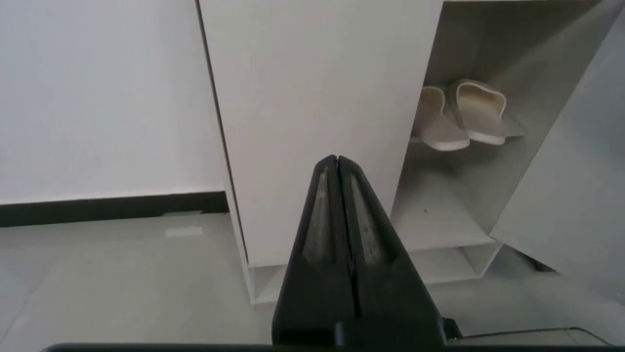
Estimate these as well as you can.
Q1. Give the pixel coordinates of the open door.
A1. (576, 196)

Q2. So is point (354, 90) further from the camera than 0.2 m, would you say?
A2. yes

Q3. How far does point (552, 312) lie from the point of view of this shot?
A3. 0.659 m

